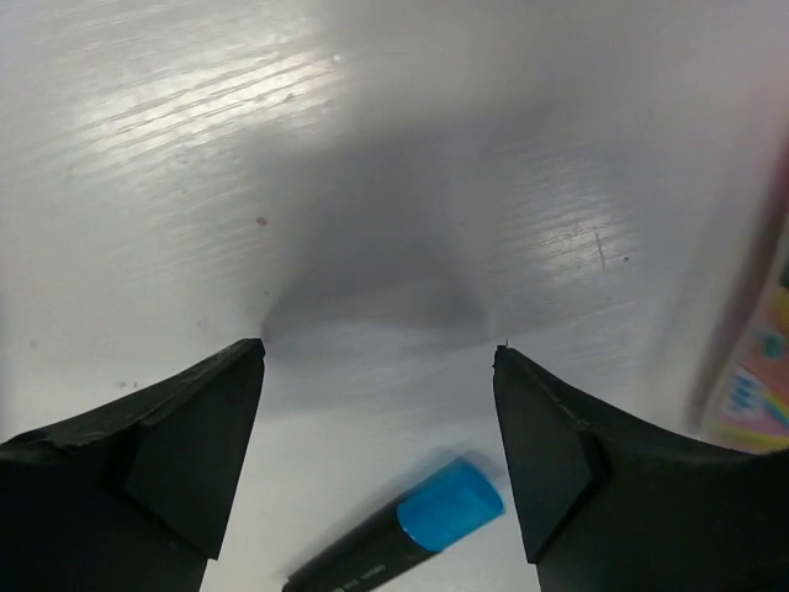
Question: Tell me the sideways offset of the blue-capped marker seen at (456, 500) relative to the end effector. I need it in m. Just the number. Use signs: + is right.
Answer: 0.029

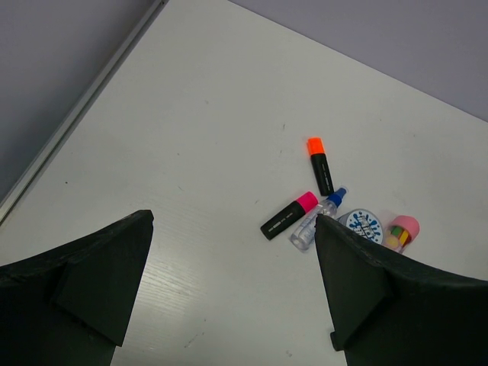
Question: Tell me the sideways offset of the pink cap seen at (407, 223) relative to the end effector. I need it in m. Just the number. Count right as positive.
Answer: 0.264

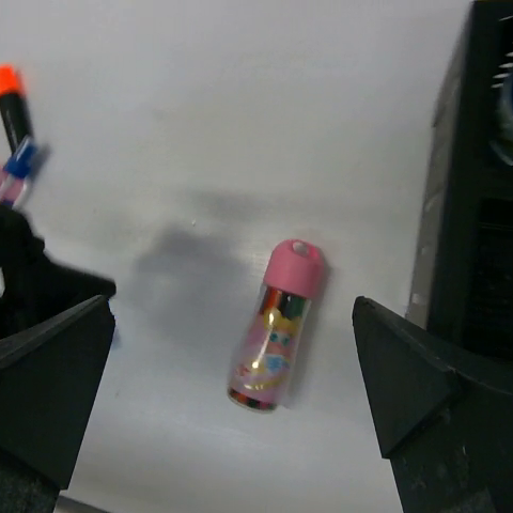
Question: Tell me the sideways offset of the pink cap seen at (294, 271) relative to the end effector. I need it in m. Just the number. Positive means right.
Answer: 0.040

